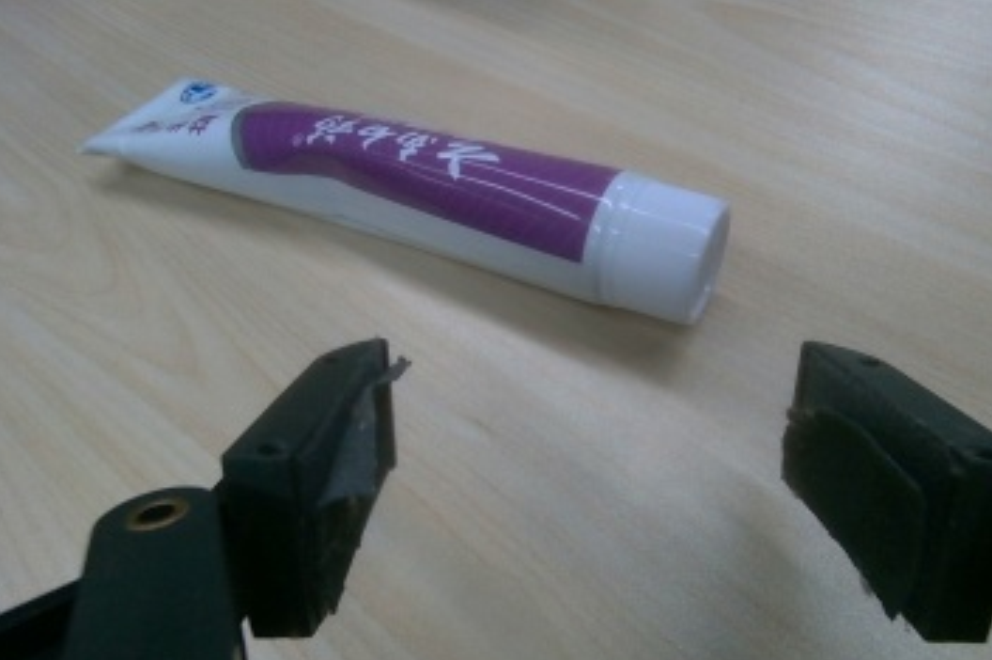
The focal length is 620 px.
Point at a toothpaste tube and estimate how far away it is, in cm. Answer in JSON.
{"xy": [573, 227], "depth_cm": 12.5}
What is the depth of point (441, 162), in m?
0.137
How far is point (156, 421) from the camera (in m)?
0.153
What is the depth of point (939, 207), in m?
0.155
